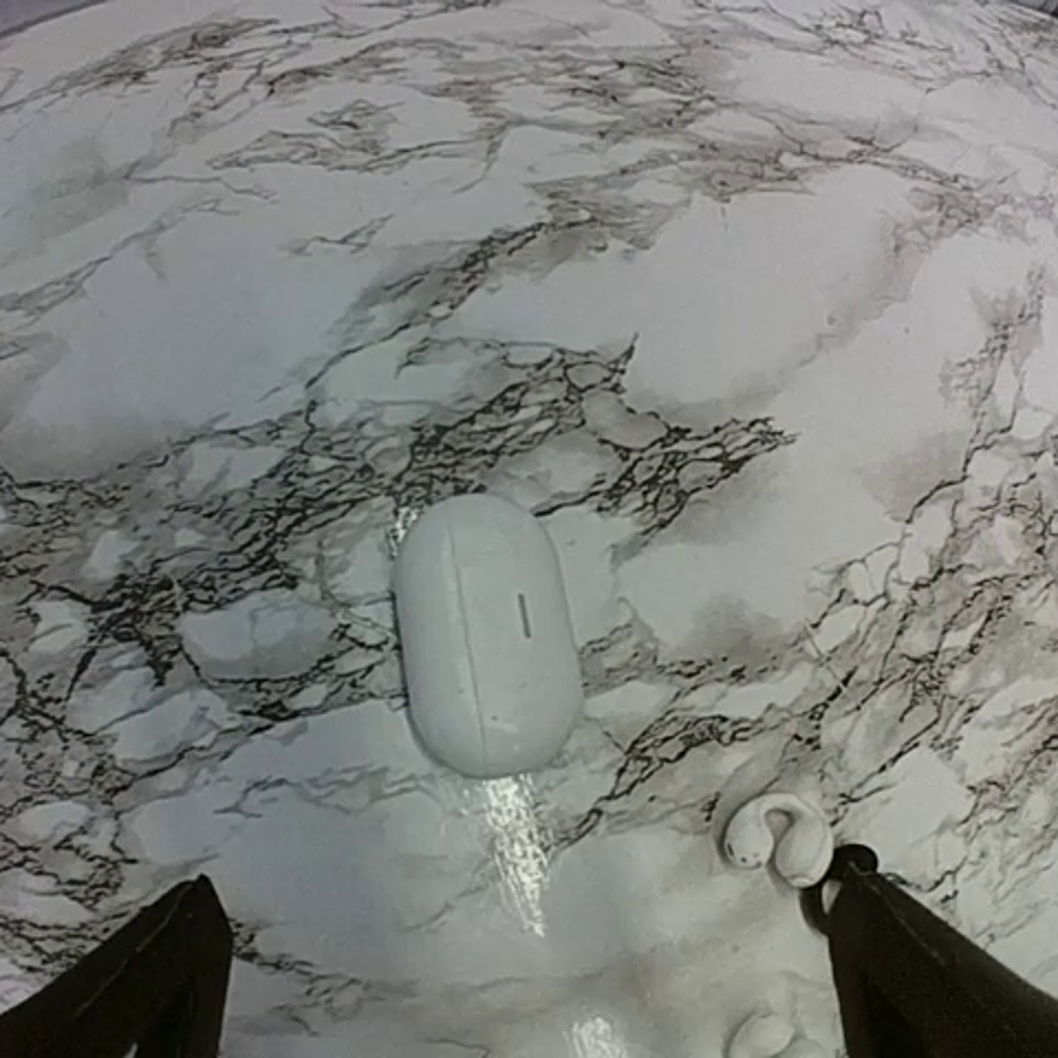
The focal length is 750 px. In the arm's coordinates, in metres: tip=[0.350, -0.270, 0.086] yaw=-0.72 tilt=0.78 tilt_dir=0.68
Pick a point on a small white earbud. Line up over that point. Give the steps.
Small white earbud: pixel (801, 854)
Where the gripper would land: (479, 876)
Gap right in the image ≈ 0.079 m
Gap up in the image ≈ 0.001 m
Image right, in the arm's axes = (cos(yaw), sin(yaw)) = (cos(-0.72), sin(-0.72)) = (0.752, -0.659)
Image up, in the arm's axes = (-sin(yaw), cos(yaw)) = (0.659, 0.752)
Move = gap right * image right + gap up * image up = 0.079 * (0.752, -0.659) + 0.001 * (0.659, 0.752) = (0.060, -0.051) m
Goal = tip + move = (0.350, -0.270) + (0.060, -0.051) = (0.410, -0.321) m
Distance to move = sqrt(0.060^2 + (-0.051)^2) = 0.079 m
Already lined up (within 0.02 m)? 0.079 >= 0.02, so no
